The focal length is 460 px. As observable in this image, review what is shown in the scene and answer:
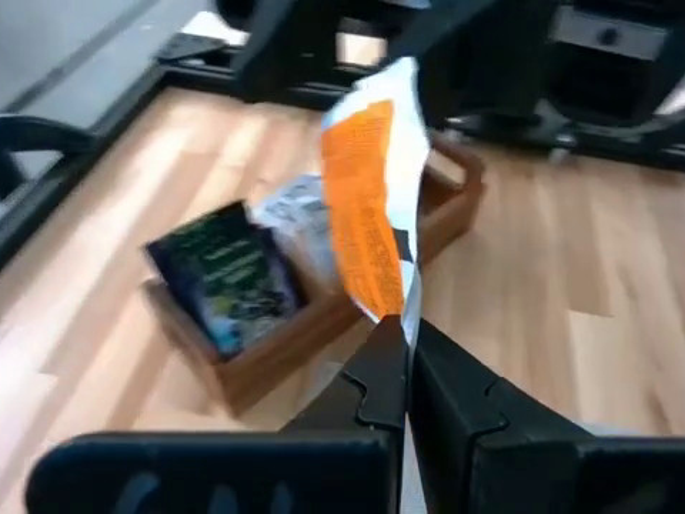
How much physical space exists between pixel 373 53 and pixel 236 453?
0.62m

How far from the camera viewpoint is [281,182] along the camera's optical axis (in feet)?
1.38

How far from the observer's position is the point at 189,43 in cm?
53.3

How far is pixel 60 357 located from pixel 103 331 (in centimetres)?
2.8

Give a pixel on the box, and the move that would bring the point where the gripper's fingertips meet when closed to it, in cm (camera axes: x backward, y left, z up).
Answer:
(296, 309), offset (-19.0, 4.6, -1.3)

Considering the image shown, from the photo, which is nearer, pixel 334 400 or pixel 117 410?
pixel 334 400

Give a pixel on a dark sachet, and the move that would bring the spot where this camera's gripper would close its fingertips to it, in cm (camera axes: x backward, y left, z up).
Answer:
(219, 271), offset (-16.4, 8.8, 1.1)

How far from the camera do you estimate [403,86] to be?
4.40 inches

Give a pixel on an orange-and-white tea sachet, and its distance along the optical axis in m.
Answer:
(374,186), 0.107 m

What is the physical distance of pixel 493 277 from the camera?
35.5cm

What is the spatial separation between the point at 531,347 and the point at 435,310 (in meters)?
0.07

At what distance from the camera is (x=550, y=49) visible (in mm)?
148

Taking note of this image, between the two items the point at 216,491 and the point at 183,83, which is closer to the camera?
the point at 216,491

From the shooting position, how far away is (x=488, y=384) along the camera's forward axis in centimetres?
7.1

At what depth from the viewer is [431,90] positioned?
13.5cm

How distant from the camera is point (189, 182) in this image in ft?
1.37

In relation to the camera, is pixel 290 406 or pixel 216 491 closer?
pixel 216 491

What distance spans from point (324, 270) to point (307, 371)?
0.07m

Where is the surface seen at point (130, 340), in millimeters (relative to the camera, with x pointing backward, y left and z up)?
(-314, 140, -56)

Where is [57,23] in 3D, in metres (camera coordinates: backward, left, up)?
(-2.663, 1.584, 1.302)
